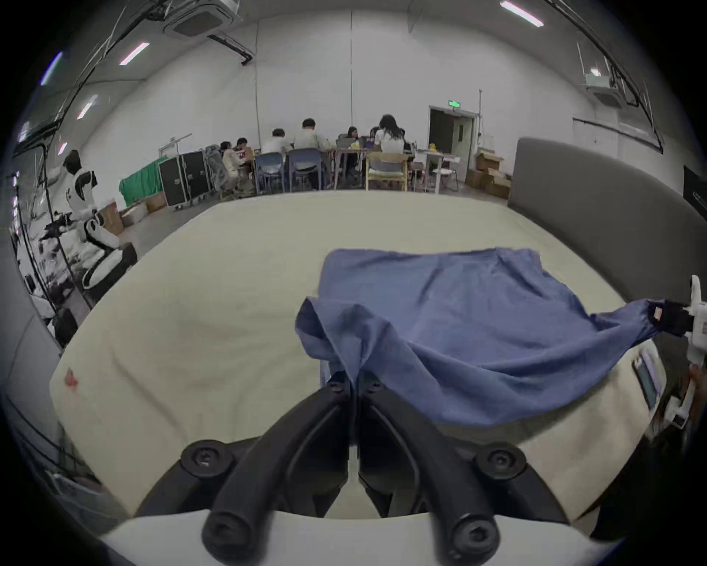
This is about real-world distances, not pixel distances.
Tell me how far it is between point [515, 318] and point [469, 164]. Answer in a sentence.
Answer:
The distance from point [515, 318] to point [469, 164] is 6.892 metres.
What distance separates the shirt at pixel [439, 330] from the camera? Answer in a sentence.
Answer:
The shirt at pixel [439, 330] has a depth from the camera of 0.272 metres.
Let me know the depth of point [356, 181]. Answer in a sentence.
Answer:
Looking through the camera, point [356, 181] is about 4.080 metres away.
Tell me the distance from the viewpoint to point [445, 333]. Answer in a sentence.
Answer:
The image puts point [445, 333] at a depth of 0.266 metres.
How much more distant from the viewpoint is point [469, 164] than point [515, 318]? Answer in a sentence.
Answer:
Point [469, 164] is more remote from the camera than point [515, 318] by 4.812 metres.
